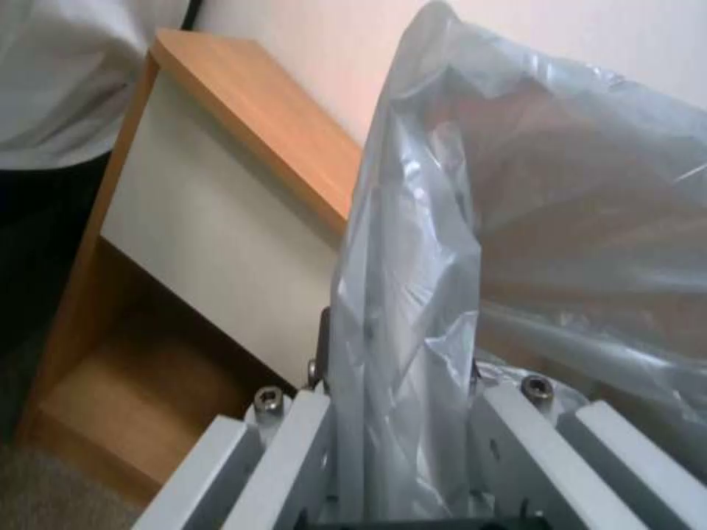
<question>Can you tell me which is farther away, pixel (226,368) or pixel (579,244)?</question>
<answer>pixel (226,368)</answer>
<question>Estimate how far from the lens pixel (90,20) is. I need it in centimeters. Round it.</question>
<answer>31</answer>
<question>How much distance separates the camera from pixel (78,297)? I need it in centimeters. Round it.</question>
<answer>39</answer>
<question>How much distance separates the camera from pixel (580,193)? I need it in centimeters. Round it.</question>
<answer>13</answer>
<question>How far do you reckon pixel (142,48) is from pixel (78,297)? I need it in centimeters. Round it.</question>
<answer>22</answer>
